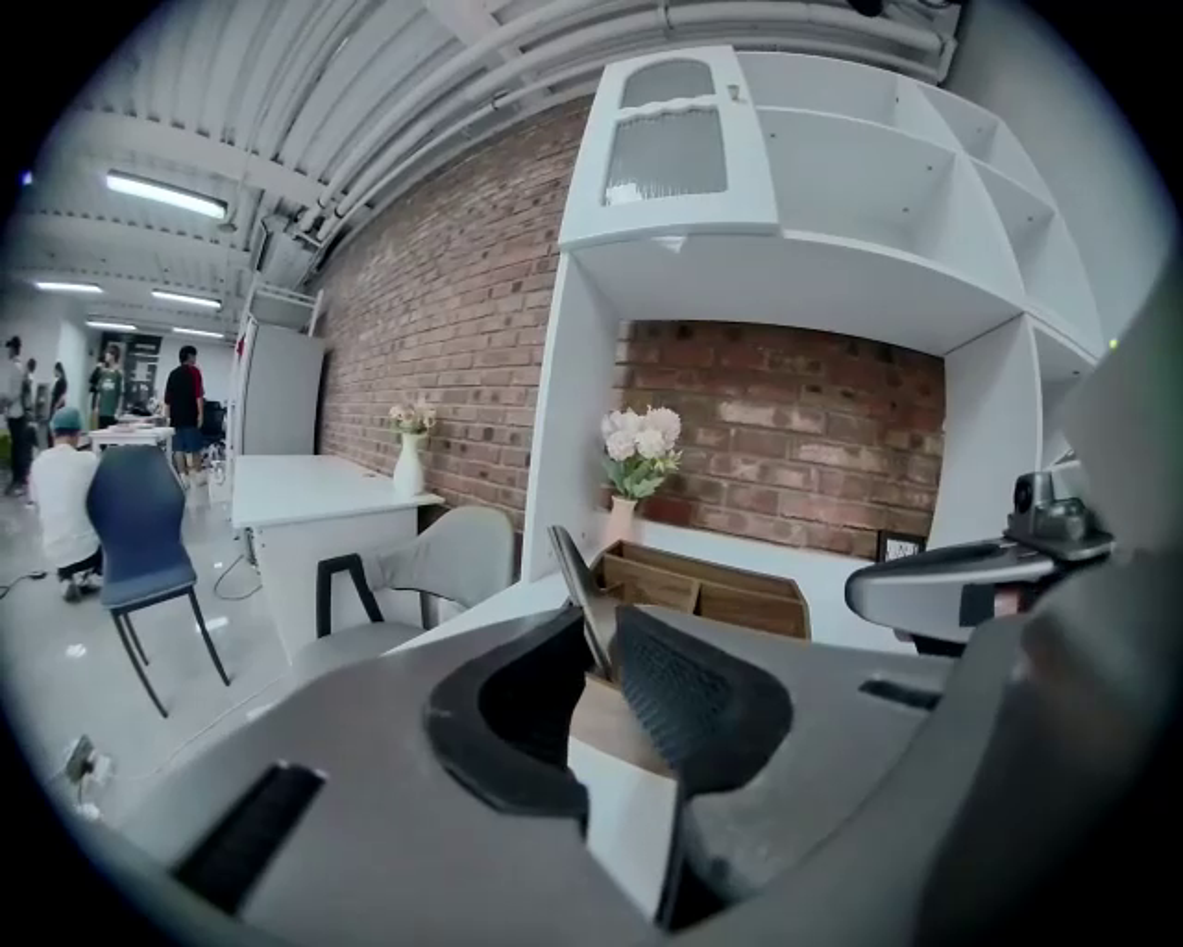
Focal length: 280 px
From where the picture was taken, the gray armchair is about 67.6 cm away.
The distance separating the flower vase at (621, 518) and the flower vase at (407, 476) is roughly 72.9 cm.
